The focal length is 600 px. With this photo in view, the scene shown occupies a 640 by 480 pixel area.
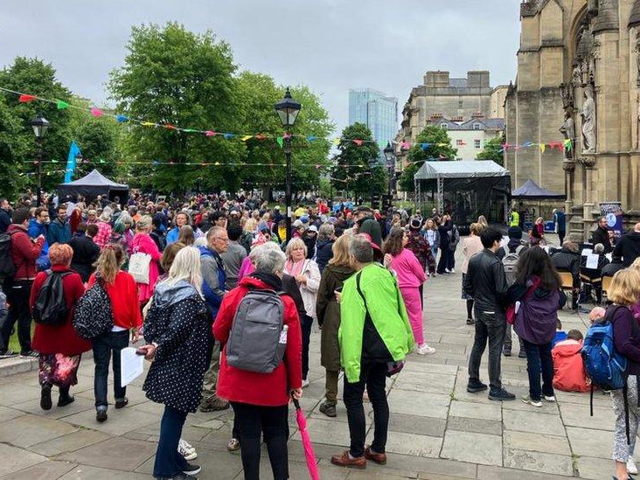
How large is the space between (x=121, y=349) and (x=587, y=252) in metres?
10.1

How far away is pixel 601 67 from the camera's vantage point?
16879 mm

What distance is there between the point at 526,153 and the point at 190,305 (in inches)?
1312

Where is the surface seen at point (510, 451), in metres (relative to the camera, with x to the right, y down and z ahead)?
(1.71, 1.90, 5.34)

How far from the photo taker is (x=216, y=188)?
201ft

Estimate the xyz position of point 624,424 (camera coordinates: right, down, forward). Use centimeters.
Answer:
(238, 144, 465)

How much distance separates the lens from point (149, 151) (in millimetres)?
41838

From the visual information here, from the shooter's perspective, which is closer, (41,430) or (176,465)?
(176,465)

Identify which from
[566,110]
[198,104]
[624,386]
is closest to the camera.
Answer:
[624,386]

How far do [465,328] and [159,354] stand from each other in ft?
24.5

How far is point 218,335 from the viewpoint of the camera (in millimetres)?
4267

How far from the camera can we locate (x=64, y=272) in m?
6.12

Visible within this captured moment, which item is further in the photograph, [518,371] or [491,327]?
[518,371]

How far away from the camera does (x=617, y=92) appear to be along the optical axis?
54.8 feet

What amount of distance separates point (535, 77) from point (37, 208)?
29585 millimetres

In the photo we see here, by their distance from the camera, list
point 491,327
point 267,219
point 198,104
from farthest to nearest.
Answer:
1. point 198,104
2. point 267,219
3. point 491,327

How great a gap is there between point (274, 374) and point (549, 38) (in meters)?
32.7

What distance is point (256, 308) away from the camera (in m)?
4.04

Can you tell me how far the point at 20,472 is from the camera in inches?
193

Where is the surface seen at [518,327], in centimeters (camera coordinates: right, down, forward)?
(216, 95, 647)

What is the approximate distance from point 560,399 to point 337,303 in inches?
124

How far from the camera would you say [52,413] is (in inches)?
247
